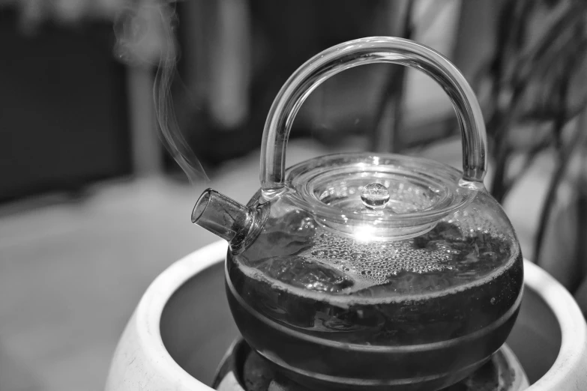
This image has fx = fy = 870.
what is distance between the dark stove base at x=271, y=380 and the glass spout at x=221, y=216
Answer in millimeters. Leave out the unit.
92

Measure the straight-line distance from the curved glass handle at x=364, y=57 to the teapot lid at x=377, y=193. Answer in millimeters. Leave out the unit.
69

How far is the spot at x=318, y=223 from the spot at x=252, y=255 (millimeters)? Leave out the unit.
36

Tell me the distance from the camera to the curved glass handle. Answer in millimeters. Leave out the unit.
423

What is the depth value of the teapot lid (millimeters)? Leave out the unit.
442

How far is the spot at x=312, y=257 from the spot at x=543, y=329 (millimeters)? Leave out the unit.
150

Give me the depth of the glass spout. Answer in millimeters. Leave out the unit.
432

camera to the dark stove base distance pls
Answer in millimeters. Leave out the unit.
456

